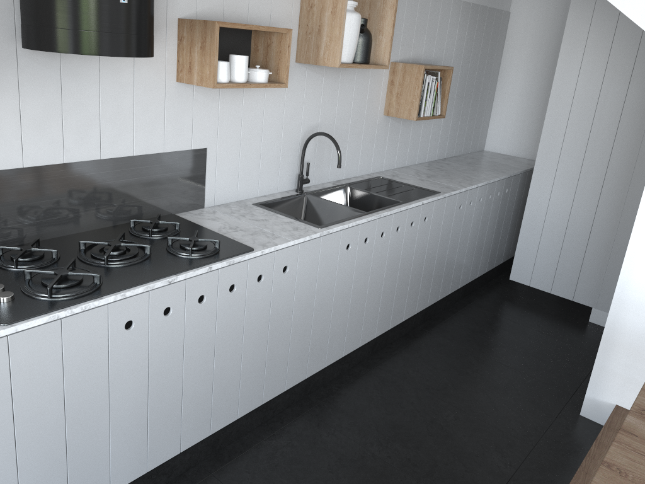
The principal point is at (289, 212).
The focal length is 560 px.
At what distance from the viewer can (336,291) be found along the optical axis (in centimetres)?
275

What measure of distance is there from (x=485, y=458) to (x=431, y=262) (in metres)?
1.28

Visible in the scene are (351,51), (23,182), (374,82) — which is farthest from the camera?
(374,82)

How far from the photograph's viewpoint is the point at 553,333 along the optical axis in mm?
3684

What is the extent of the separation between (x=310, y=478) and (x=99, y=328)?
1.13 m

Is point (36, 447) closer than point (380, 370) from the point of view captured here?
Yes

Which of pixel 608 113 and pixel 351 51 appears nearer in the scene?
pixel 351 51

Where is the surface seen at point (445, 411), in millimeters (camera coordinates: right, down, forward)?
(778, 998, 2791)

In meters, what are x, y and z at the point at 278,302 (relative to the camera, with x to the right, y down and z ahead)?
(-0.05, 0.39, 2.42)

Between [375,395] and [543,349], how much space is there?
1.29 metres

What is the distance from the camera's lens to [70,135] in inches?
83.4

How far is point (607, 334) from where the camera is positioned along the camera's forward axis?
106 inches

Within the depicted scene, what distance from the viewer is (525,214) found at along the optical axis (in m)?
4.08

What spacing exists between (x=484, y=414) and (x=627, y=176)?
190cm

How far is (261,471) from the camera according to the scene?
90.8 inches

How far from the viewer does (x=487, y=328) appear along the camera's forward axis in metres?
3.67

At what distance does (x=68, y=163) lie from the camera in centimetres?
214

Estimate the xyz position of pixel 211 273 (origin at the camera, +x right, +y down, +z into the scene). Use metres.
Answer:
(-0.29, 0.23, 2.07)

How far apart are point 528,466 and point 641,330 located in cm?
83

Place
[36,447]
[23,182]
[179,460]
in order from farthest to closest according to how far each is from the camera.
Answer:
[179,460]
[23,182]
[36,447]

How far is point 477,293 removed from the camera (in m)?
4.20

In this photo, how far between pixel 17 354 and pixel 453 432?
199 cm

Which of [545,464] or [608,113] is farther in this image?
[608,113]
